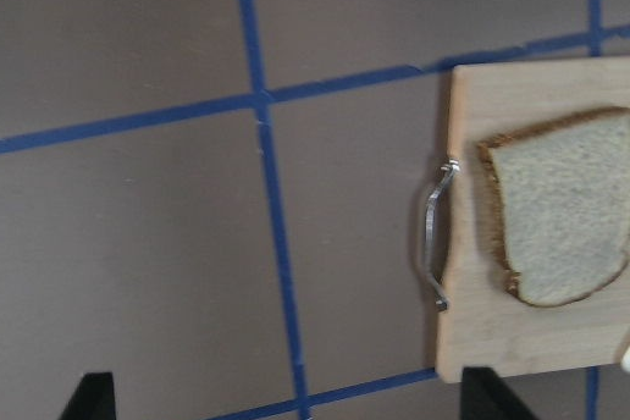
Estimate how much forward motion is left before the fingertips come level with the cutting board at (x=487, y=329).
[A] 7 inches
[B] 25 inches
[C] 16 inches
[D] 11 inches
D
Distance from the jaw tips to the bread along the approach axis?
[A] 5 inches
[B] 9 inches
B
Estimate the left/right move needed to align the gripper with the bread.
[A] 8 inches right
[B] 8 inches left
A
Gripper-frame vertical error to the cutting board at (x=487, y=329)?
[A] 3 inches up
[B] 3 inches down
B
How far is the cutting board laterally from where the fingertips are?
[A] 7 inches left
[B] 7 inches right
B
